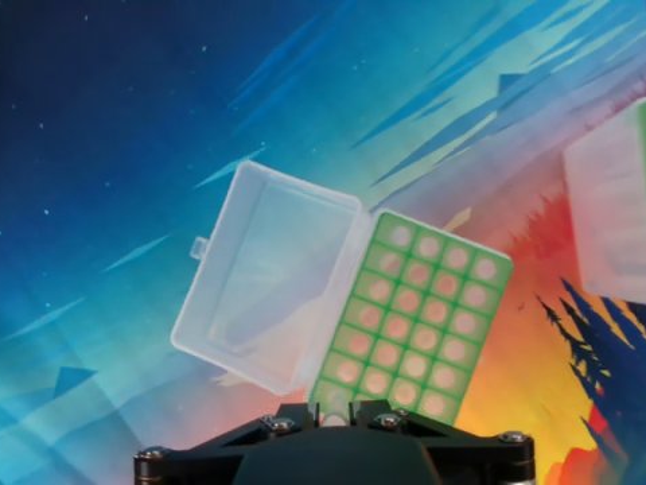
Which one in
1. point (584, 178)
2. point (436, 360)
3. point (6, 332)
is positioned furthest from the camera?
point (6, 332)

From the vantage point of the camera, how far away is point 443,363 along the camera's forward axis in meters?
0.35

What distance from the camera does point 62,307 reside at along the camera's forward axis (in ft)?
1.60

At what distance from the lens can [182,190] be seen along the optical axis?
0.49 metres

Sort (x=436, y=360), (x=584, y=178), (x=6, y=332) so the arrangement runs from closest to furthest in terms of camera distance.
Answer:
(x=436, y=360) < (x=584, y=178) < (x=6, y=332)

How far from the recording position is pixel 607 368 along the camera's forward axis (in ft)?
1.58

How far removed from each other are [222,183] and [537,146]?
255 mm

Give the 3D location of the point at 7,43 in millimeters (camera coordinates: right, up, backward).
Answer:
(-251, 158, -495)

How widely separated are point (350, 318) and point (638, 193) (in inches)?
7.62

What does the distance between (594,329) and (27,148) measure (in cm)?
47.4

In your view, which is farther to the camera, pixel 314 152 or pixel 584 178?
pixel 314 152

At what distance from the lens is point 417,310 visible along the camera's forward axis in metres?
0.35

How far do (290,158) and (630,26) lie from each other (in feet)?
0.97

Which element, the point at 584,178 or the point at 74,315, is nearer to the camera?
the point at 584,178

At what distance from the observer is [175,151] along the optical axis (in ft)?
1.61

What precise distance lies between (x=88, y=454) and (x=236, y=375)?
0.13 m

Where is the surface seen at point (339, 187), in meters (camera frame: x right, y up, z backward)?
(0.014, 0.044, -0.489)

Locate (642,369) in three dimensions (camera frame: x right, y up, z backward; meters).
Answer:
(0.256, -0.102, -0.481)

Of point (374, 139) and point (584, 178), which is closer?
point (584, 178)

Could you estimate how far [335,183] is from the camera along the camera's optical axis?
48.9 cm

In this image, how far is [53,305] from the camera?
487 millimetres

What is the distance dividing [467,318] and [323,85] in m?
0.24

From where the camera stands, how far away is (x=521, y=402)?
1.579ft
